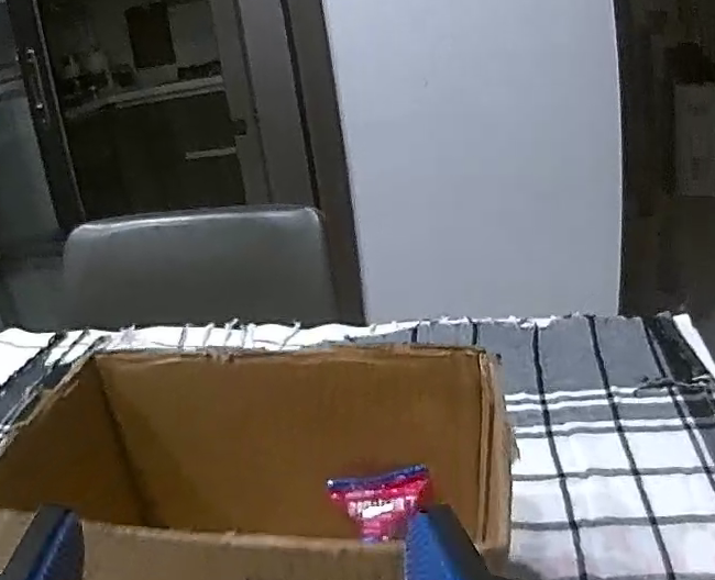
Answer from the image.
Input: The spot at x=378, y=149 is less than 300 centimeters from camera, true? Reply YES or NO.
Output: YES
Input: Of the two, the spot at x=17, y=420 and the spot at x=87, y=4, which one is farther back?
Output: the spot at x=87, y=4
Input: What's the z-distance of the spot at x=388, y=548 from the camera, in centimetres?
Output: 21.7 centimeters
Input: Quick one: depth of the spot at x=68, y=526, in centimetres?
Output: 9.9 centimeters
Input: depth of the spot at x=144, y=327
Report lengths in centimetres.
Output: 75.0 centimeters
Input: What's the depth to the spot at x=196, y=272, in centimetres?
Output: 79.1 centimeters
